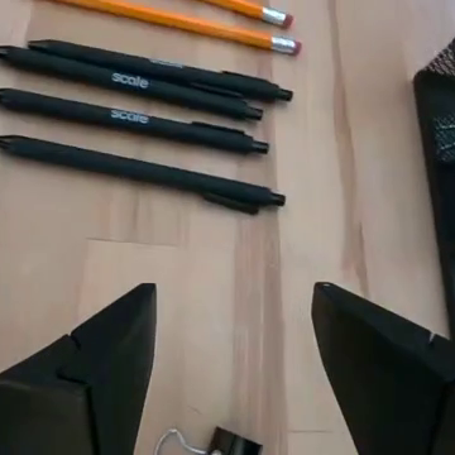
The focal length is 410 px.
Determine the left-right offset of the black pens at (124,116) from the fingertips. A rough figure will do. Should be 5 centimetres left.
What advance is still needed to bring the fingertips level with the black pens at (124,116)? A rough figure will do. 11 centimetres more.
up/down in my cam frame to face the black pens at (124,116) Looks like up.
